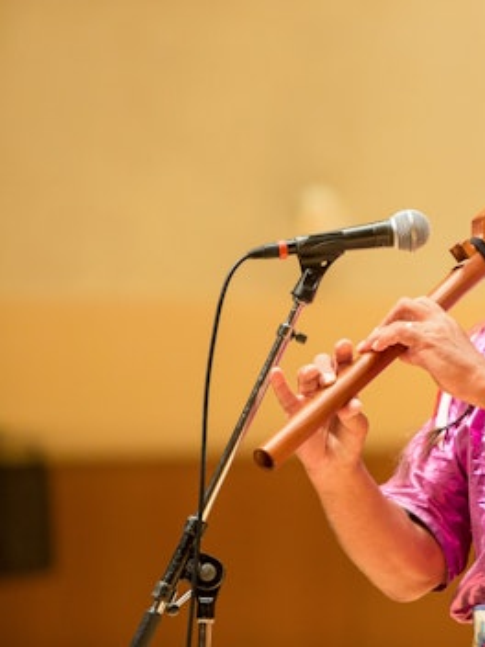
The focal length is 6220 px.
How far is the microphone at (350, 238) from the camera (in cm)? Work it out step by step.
Opposite edges: (250, 250), (430, 235)
Physical size parallel to the image plane: about 20.8 cm
Size in pixels = sqrt((430 - 250)^2 + (250 - 235)^2) = 181 px
Distance from the camera = focal length * physical size / size in pixels = 6220 * 20.8 / 181 = 714.8 cm
